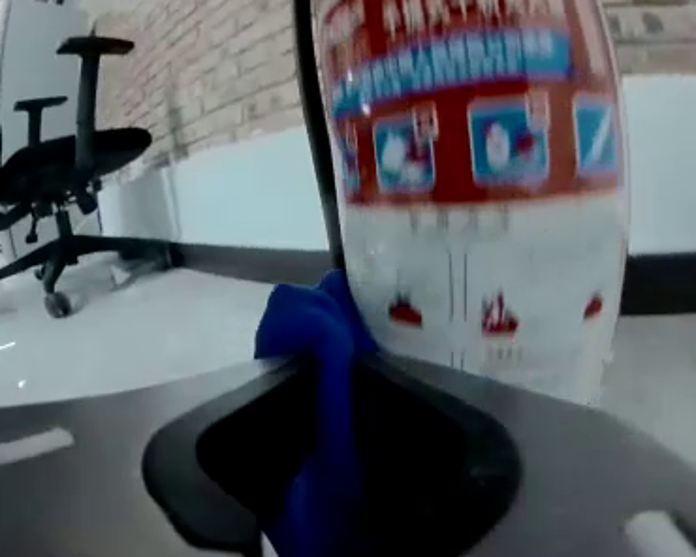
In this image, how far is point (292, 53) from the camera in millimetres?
454

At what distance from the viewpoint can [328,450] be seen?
0.378 ft

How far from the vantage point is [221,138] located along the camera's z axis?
63.5 centimetres

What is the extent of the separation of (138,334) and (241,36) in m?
0.694

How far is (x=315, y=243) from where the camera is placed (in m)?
0.529

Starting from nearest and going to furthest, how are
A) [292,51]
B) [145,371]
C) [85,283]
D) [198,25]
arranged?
[145,371] < [292,51] < [198,25] < [85,283]

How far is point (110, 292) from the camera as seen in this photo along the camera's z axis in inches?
25.92

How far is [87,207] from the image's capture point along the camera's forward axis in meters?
0.708

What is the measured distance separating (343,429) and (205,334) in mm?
423

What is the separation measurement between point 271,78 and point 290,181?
242mm

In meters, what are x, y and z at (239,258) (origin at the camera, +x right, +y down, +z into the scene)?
(-0.258, -0.041, 0.652)

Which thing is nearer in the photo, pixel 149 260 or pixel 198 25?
pixel 198 25

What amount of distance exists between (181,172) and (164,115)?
0.250m

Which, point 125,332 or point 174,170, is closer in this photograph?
point 125,332

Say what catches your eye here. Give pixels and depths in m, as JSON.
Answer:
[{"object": "cloth", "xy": [335, 443], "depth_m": 0.115}]

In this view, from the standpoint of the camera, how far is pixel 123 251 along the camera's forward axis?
2.675 feet

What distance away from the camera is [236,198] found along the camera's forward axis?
62.2 centimetres

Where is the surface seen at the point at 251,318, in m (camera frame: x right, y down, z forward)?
(-0.172, 0.076, 0.499)
